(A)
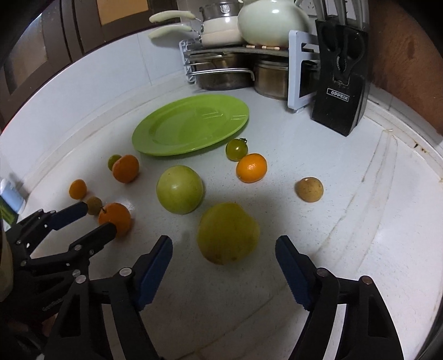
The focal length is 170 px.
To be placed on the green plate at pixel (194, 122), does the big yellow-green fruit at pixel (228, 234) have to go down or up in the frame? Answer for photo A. up
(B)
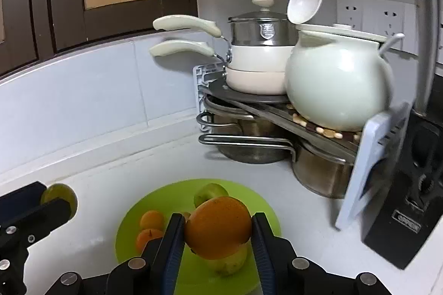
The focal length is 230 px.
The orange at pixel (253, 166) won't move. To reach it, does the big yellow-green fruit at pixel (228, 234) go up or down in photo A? up
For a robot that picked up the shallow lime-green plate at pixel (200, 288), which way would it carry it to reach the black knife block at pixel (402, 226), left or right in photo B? right
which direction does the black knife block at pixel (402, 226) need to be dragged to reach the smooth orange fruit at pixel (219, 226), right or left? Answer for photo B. left
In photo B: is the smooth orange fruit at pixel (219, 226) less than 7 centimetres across yes
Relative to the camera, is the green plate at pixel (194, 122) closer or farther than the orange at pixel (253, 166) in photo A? farther
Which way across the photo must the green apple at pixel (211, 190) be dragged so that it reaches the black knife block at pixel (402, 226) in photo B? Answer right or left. right
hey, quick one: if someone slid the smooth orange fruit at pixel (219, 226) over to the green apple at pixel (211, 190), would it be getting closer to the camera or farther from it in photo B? farther
